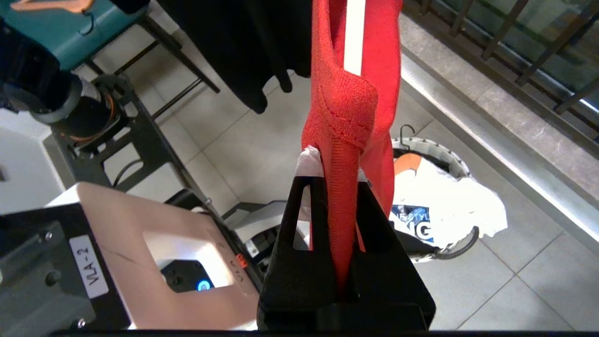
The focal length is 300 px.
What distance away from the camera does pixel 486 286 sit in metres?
0.977

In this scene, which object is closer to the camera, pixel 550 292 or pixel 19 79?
pixel 19 79

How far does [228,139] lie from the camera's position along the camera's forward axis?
1.401 m

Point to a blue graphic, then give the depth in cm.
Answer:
(422, 218), 79.3 cm

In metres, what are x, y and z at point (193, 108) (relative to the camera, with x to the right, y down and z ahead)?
(-0.517, -0.301, 1.501)

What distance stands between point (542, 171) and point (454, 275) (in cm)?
42.6

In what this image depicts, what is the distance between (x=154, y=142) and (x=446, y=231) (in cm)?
69.0

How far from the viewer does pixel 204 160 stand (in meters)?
1.391

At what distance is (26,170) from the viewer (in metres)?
1.361

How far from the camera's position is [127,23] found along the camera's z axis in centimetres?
101.2

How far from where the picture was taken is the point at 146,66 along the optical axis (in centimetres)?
162.5

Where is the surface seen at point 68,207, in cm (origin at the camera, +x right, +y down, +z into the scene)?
(-15.3, 2.5, 20.2)

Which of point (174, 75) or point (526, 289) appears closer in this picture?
point (526, 289)

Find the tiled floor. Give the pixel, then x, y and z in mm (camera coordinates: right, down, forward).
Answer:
(514,267), at (703, 315, 972)

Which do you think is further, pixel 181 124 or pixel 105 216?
pixel 181 124

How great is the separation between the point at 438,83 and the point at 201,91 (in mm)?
1092

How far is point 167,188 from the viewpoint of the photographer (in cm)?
45.4

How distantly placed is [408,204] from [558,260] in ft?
1.888

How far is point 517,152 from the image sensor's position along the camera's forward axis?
37.36 inches
